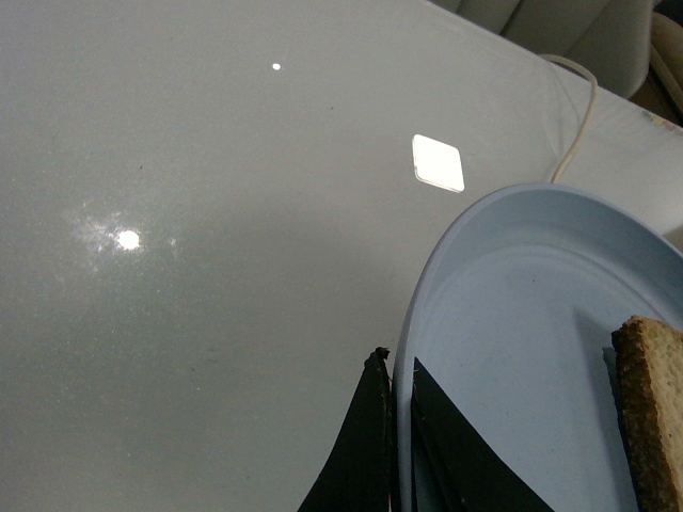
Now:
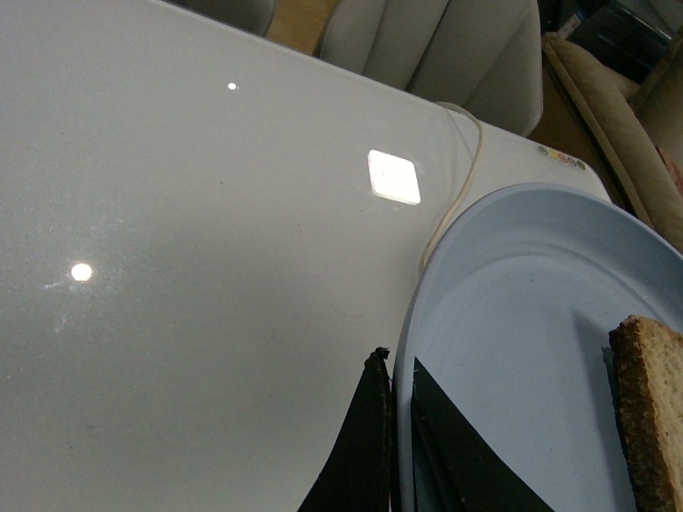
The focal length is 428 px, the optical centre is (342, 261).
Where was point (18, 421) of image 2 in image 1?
[138, 334]
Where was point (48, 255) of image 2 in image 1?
[161, 161]
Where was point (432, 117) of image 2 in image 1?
[536, 69]
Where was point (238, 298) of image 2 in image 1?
[357, 229]
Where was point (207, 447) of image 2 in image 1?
[333, 386]
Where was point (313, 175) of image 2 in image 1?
[422, 112]
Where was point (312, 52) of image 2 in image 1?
out of view
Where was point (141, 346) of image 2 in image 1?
[260, 268]
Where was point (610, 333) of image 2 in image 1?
moved
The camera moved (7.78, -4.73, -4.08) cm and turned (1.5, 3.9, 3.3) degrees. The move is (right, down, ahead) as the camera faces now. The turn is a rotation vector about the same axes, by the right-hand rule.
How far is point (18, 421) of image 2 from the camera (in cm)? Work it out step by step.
Same point in image 1: (138, 334)
Lens distortion: small
Without the rotation = (138, 334) rotated by (-1.5, -3.9, -3.3) degrees = (105, 361)
Parallax in x = 105 − 18 = 87 px
Pixels from centre = 105 − 342 = -237 px
Depth = (focal length × move right − pixels from centre × move ahead) / parallax = (428 × 7.78 − (-237) × (-4.08)) / 87 = (3329.84 − 966.96) / 87 = 2362.88 / 87 = 27.2 cm
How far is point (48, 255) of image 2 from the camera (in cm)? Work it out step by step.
Same point in image 1: (161, 161)
Lens distortion: small
Without the rotation = (161, 161) rotated by (-1.5, -3.9, -3.3) degrees = (121, 181)
Parallax in y = 181 − 255 = -74 px
Pixels from centre = 181 − 261 = -80 px
Depth = (focal length × move down − pixels from centre × move ahead) / parallax = (428 × (-4.73) − (-80) × (-4.08)) / (-74) = (-2024.44 − 326.4) / (-74) = -2350.84 / (-74) = 31.8 cm
